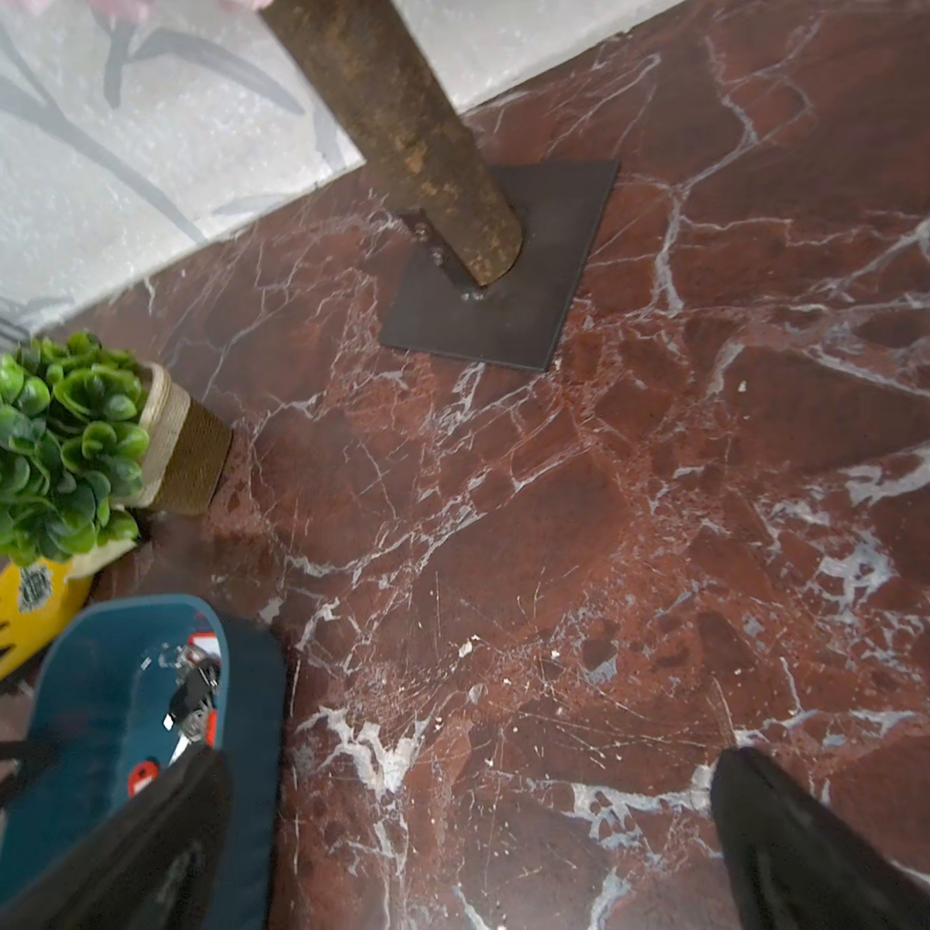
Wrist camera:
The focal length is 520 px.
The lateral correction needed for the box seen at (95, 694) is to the left.
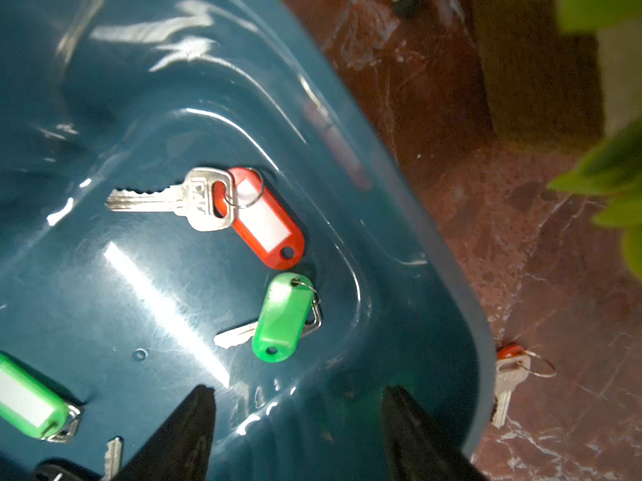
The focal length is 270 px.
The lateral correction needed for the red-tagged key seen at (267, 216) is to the left.
